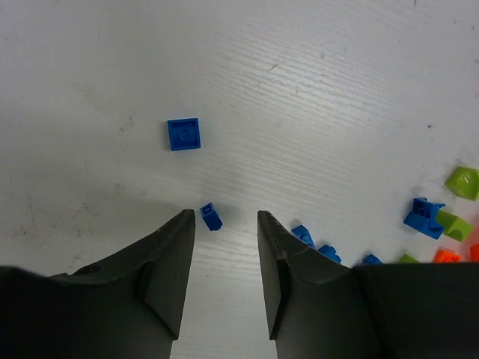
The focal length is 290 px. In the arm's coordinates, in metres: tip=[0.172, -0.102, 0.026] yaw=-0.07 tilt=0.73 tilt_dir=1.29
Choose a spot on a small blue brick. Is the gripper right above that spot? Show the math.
Small blue brick: pixel (210, 216)
Where the gripper would land: (223, 204)
Error right in the picture ~ -0.009 m
Error up in the picture ~ -0.003 m
Picture right, in the arm's axes = (cos(yaw), sin(yaw)) = (cos(-0.07), sin(-0.07)) = (0.998, -0.070)
Picture up, in the arm's axes = (-sin(yaw), cos(yaw)) = (0.070, 0.998)
Move = error right * picture right + error up * picture up = -0.009 * (0.998, -0.070) + (-0.003) * (0.070, 0.998) = (-0.009, -0.002) m
Goal = tip + move = (0.172, -0.102) + (-0.009, -0.002) = (0.163, -0.104) m
Distance to move = sqrt((-0.009)**2 + (-0.002)**2) = 0.009 m
Lined up (within 0.02 m)? 0.009 < 0.02, so yes
